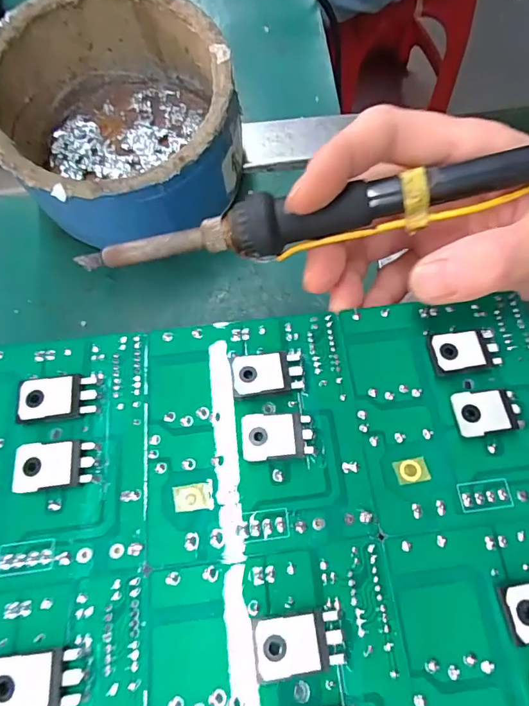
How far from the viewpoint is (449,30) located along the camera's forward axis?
928 mm

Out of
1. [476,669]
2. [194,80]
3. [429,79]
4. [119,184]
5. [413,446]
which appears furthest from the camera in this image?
[429,79]

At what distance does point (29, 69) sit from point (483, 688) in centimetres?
33.3

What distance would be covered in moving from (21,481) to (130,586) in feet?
0.157

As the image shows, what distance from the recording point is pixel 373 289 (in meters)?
0.194

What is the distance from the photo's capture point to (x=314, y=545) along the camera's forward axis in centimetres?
14.2

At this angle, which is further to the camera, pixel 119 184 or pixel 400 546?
pixel 119 184

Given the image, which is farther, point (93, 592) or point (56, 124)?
point (56, 124)

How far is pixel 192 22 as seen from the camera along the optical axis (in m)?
0.239

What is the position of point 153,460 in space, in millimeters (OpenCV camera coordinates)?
(-37, 36, 156)

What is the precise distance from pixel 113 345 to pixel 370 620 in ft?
0.415

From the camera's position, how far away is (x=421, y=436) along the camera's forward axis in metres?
0.155

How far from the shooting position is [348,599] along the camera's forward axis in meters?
0.135

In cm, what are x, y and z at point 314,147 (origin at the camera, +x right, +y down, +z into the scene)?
(3.1, -12.6, 28.9)

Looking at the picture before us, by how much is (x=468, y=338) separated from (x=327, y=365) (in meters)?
0.052

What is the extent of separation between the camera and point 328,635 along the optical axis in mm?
129

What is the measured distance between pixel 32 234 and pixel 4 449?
17.0 cm

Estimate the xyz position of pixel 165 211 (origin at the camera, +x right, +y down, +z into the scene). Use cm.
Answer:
(-4.9, -7.1, 23.9)

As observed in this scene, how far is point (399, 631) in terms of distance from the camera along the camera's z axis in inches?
5.14

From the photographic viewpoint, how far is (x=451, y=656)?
0.127 m

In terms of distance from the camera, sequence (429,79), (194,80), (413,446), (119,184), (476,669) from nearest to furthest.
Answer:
(476,669)
(413,446)
(119,184)
(194,80)
(429,79)

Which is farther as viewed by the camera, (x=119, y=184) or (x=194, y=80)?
(x=194, y=80)

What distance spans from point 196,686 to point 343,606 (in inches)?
1.83
